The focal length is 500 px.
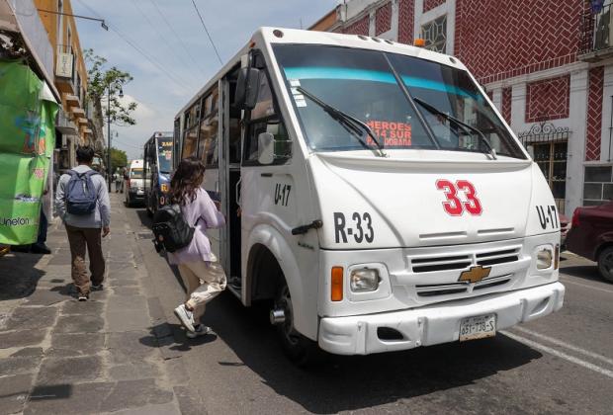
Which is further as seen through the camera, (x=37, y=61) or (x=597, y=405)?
(x=37, y=61)

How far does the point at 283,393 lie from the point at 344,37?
9.95 ft

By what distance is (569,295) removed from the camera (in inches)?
267

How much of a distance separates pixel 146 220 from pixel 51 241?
5.60m

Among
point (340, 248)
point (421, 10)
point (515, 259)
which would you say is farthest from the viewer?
point (421, 10)

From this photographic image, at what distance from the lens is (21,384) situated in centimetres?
366

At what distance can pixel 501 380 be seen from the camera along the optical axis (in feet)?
12.6

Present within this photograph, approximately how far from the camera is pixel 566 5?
13469 millimetres

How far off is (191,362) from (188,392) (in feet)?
2.09

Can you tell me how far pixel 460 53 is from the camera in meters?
17.4

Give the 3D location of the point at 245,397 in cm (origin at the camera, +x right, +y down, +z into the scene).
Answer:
(-44, 137, 357)

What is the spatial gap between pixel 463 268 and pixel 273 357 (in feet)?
6.12

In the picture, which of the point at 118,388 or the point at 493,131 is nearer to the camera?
the point at 118,388

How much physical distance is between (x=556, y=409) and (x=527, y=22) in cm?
1403

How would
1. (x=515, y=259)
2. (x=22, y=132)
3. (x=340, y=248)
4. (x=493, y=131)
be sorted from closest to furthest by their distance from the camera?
(x=340, y=248)
(x=515, y=259)
(x=493, y=131)
(x=22, y=132)

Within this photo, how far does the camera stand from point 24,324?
16.4 ft

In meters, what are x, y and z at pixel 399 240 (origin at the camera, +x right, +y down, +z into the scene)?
(0.62, 0.22, 3.29)

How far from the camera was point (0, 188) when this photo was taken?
5496 millimetres

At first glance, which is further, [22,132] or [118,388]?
[22,132]

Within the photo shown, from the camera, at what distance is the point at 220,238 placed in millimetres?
5605

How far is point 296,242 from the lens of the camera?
3533 millimetres

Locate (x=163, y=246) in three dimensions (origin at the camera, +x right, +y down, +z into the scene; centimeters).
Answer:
(-129, 35, 449)

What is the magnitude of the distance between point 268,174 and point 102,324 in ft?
8.27
